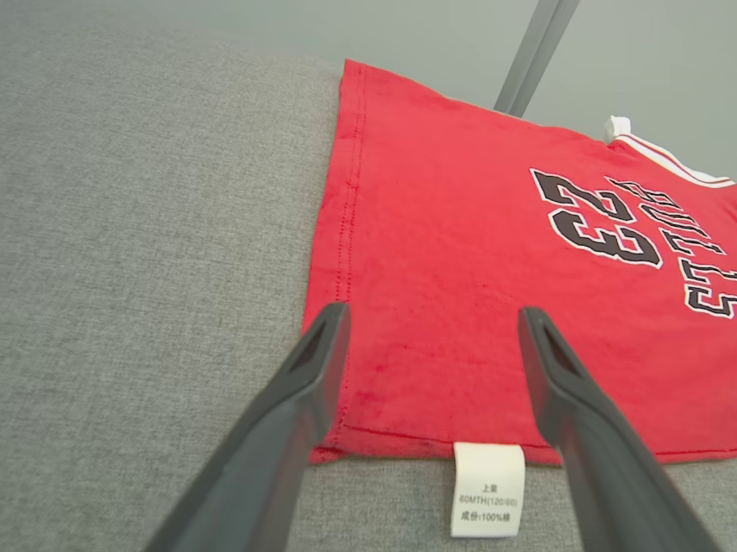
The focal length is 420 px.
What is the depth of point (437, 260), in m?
0.208
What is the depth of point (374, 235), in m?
0.205
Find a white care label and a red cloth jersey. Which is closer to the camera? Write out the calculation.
White care label: at (488, 498), depth ≈ 14.0 cm
Red cloth jersey: at (492, 214), depth ≈ 25.0 cm
Depths: 14.0 < 25.0
Closer: white care label
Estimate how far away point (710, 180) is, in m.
0.438
